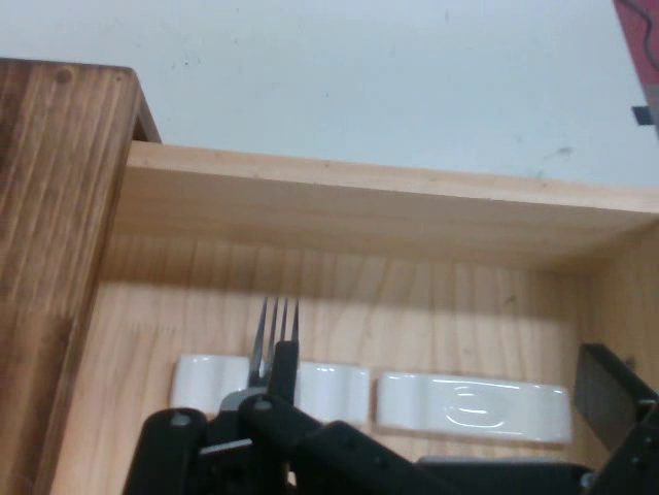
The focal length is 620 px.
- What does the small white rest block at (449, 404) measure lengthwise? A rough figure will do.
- 0.11 meters
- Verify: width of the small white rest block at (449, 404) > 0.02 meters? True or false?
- true
